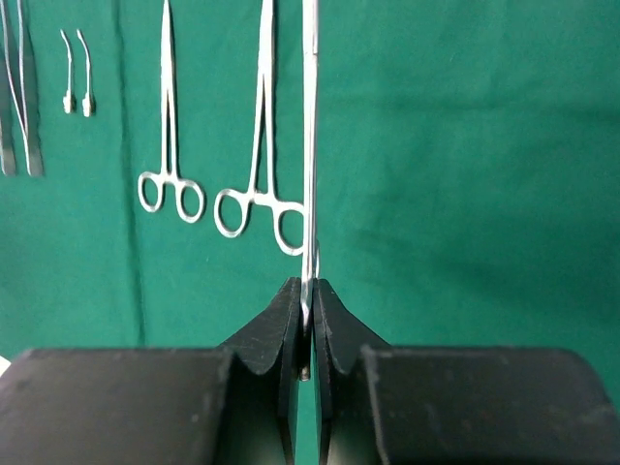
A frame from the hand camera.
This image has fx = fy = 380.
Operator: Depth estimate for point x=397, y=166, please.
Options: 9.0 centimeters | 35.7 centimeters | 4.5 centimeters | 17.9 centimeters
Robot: 17.9 centimeters
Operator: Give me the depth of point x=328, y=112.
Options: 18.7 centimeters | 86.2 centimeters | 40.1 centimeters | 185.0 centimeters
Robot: 18.7 centimeters
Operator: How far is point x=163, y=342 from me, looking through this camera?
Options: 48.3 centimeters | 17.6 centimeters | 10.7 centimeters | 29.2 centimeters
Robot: 29.2 centimeters
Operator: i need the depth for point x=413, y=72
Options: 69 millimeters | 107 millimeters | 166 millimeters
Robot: 166 millimeters
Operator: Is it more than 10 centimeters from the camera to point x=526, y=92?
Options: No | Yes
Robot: Yes
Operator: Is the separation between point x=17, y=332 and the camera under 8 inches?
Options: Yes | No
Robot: No
